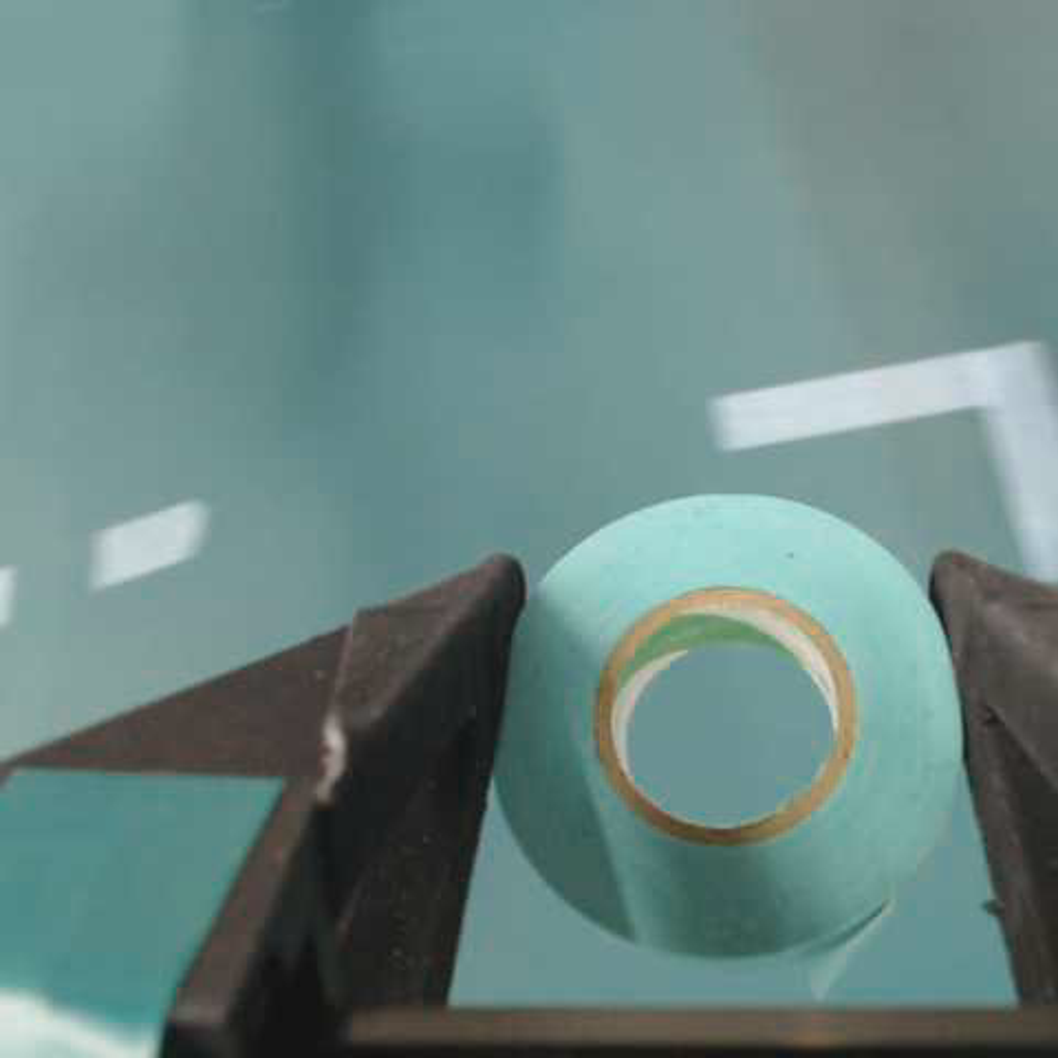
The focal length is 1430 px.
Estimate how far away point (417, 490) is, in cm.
38.1
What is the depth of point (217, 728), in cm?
9.8
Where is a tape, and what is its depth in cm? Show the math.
Pixel: (697, 571)
Edge pixels: (728, 497), (728, 955)
Span in the image = 955 - 497 = 458 px
Actual span ≈ 5.2 cm
Distance = focal length · actual span / span in the image = 1430 · 5.2 / 458 = 16.2 cm
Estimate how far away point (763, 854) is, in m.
0.151
